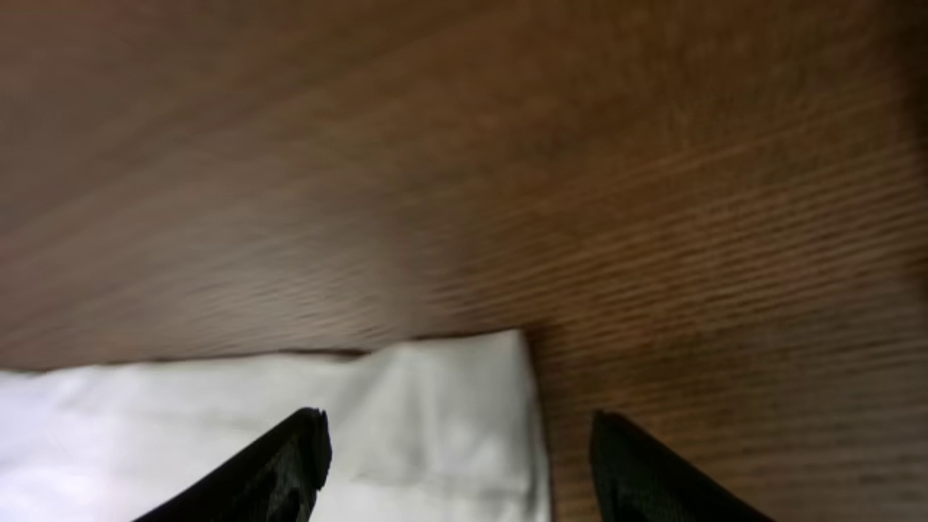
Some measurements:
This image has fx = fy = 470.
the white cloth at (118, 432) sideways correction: 12.3 cm left
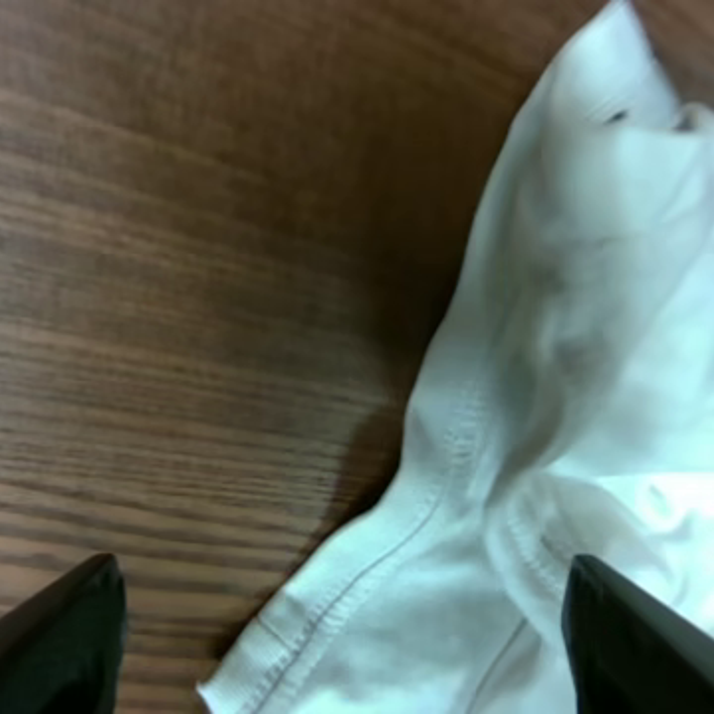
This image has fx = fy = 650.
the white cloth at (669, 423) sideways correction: 6.5 cm right
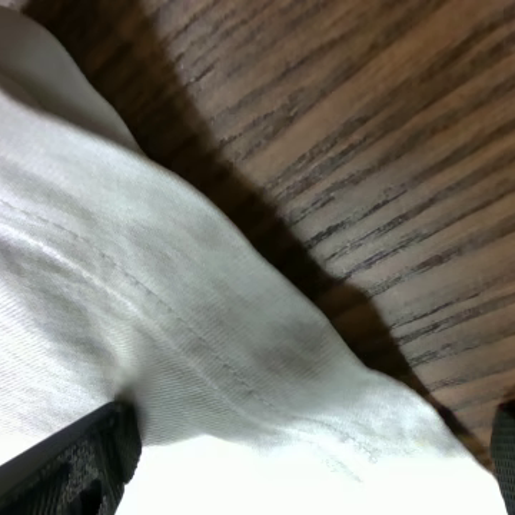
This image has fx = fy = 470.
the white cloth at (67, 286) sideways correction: 4.1 cm left
